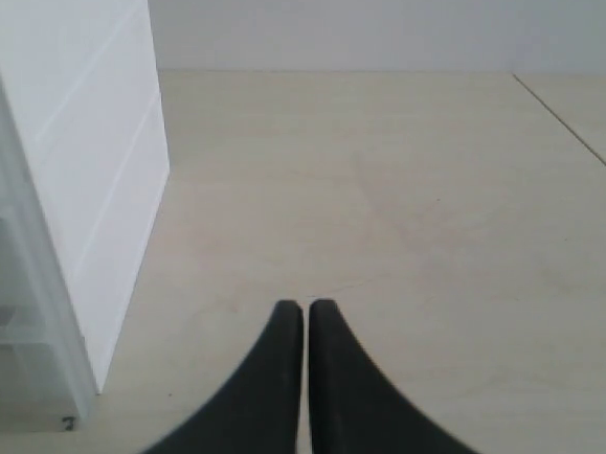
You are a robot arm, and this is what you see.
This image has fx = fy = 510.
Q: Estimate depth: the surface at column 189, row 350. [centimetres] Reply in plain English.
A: Its depth is about 30.8 cm.
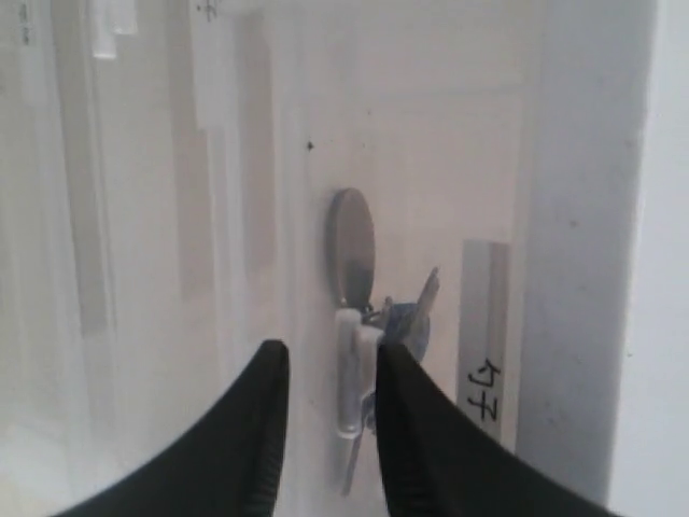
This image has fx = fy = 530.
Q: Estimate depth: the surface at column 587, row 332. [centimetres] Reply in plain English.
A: Its depth is about 9.8 cm.
